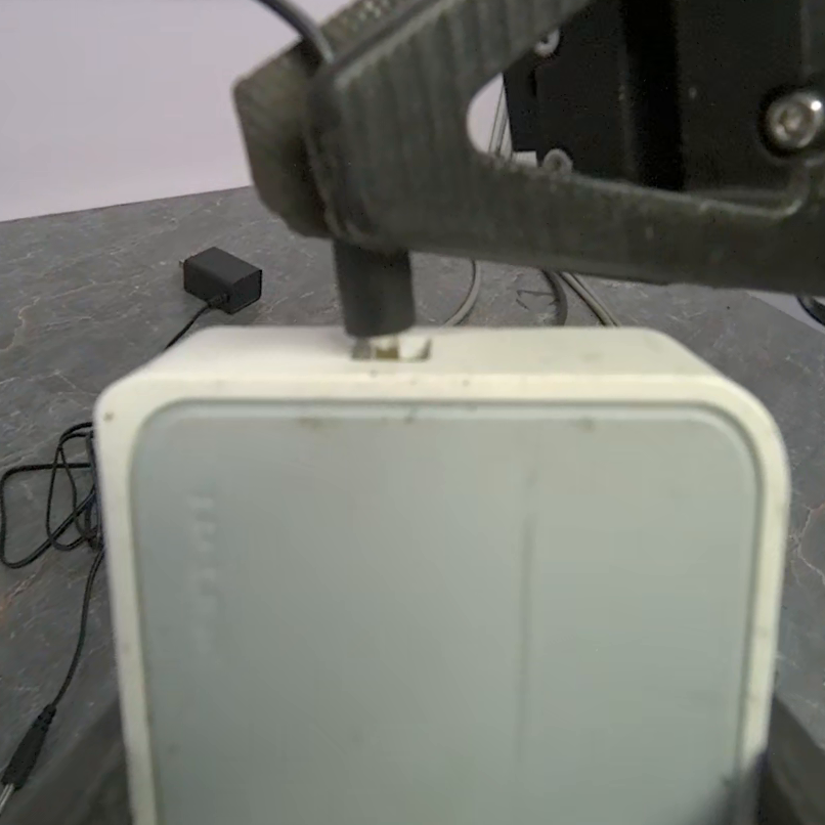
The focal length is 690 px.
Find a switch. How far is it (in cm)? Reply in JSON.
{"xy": [441, 612], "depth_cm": 7.3}
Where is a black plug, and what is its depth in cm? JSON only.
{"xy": [375, 293], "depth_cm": 7.4}
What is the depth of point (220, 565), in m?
0.07
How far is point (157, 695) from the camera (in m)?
0.07
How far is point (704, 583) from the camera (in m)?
0.07
